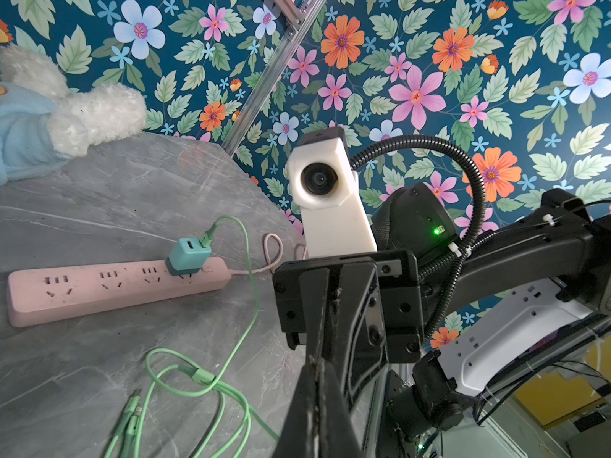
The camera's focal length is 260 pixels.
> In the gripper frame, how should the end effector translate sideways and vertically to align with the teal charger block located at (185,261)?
left by 17.5 centimetres, down by 9.4 centimetres
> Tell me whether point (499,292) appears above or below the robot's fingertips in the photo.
above
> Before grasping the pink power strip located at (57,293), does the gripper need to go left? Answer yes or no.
yes
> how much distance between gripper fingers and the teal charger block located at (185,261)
around 29.2 centimetres
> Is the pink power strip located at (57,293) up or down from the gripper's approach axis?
down
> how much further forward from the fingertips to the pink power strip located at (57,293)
around 13.0 centimetres
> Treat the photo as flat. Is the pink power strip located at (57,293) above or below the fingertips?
above
